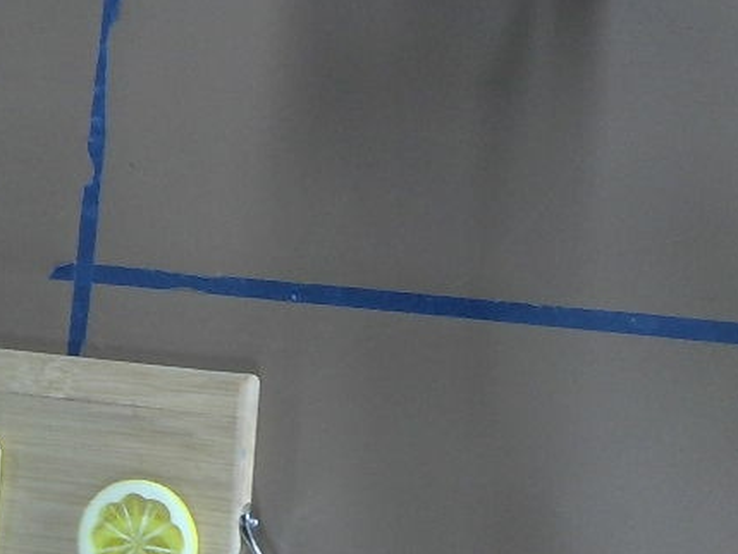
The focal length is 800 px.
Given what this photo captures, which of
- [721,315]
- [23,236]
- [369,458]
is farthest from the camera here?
[23,236]

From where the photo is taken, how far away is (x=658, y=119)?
0.365 metres

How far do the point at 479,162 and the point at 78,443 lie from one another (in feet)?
0.787

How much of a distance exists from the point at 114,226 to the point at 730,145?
306mm

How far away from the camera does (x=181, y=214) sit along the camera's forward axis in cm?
40.9

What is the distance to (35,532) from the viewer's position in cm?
40.5

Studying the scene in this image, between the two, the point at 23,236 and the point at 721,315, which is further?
the point at 23,236

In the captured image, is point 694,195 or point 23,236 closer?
point 694,195

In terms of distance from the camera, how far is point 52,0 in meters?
0.423

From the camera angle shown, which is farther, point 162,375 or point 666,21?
point 162,375

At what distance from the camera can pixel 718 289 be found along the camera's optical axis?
0.361 m

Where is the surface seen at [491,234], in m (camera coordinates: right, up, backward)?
(0.059, 0.020, -0.380)

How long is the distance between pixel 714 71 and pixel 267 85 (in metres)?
0.216

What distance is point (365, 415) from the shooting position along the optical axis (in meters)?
0.392

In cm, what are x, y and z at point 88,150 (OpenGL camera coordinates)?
(-14.7, 6.7, -41.9)

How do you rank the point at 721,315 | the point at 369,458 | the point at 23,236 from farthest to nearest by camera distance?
1. the point at 23,236
2. the point at 369,458
3. the point at 721,315

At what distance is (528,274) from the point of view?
1.237ft

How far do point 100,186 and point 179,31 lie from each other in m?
0.091

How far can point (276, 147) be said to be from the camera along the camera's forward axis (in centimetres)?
40.0

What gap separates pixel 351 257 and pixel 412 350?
54 millimetres

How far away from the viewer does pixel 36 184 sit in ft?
1.392

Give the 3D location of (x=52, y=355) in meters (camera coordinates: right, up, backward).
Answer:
(-0.159, -0.039, -0.409)

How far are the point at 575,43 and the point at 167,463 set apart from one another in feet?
0.923
